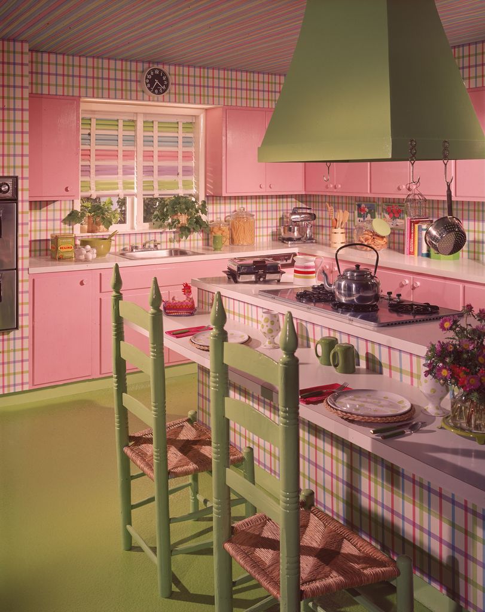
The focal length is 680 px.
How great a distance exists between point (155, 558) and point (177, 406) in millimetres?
2125

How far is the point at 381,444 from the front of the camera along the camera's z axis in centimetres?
214

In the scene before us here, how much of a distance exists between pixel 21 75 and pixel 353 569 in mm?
4005

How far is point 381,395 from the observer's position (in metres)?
2.51

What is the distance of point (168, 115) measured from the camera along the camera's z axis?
608 centimetres

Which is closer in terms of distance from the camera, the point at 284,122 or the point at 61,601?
the point at 61,601

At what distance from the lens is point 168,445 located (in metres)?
2.89

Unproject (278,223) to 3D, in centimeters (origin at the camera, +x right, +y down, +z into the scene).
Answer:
(35, -81, 671)

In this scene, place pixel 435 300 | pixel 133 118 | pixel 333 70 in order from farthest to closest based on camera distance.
1. pixel 133 118
2. pixel 435 300
3. pixel 333 70

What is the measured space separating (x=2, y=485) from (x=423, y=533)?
2245 millimetres

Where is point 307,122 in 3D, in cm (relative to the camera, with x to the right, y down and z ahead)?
(30, -87, 322)

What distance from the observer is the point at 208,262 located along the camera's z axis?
18.5 feet

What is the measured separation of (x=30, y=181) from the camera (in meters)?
5.05

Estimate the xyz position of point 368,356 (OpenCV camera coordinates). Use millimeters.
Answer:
(548, 219, 2969)

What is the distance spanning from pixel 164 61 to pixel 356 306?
3383 millimetres

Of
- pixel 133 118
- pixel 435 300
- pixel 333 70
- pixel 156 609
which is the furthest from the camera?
pixel 133 118

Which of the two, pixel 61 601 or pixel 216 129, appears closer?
pixel 61 601

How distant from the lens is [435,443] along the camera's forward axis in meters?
2.13

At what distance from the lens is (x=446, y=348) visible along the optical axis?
2145 millimetres

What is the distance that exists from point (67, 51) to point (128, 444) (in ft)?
11.2

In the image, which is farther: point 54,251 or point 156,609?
point 54,251

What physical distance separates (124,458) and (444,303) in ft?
9.03

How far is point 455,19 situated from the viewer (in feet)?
13.6
